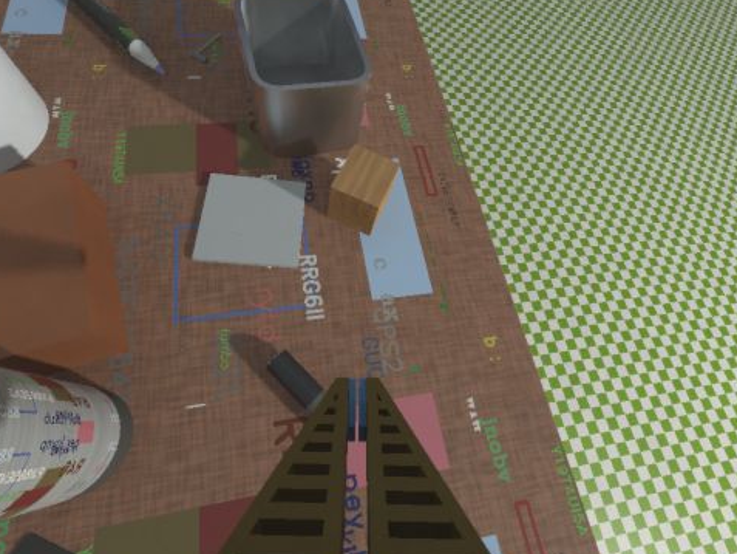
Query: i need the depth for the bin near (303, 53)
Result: 28.3 cm
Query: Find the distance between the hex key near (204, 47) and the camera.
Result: 28.1 cm
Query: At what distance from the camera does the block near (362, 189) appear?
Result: 21.5 cm
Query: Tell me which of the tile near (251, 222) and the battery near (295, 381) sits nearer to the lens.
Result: The battery
